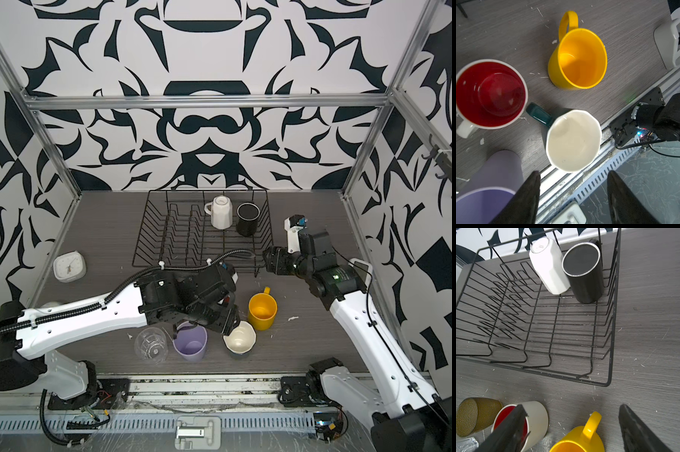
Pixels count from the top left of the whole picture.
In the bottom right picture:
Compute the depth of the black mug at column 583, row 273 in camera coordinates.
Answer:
25.5 cm.
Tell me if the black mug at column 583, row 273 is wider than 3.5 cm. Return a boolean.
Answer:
True
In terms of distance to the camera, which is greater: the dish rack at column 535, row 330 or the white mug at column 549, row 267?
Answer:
The dish rack.
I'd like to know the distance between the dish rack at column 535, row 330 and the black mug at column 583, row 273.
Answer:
Around 22.1 cm.
